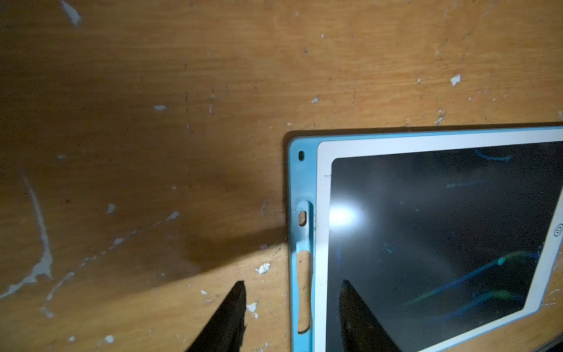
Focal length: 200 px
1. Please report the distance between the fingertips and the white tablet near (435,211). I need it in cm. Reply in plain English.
The white tablet near (435,211) sits 11.8 cm from the gripper's fingertips.
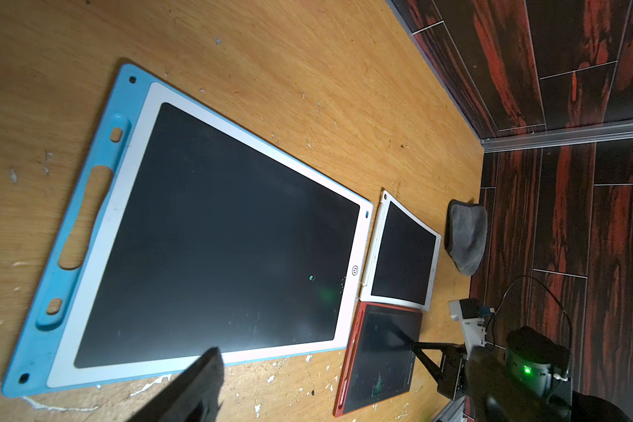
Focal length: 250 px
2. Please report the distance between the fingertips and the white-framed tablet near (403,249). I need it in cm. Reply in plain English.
The white-framed tablet near (403,249) sits 37.0 cm from the gripper's fingertips.
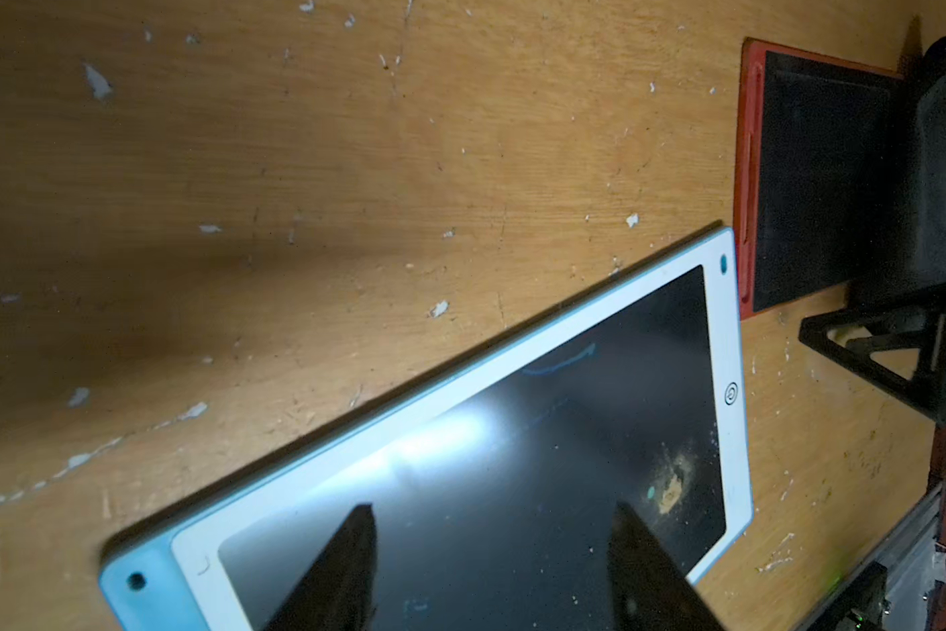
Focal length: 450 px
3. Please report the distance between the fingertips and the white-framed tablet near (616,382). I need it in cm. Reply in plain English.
The white-framed tablet near (616,382) sits 13.4 cm from the gripper's fingertips.
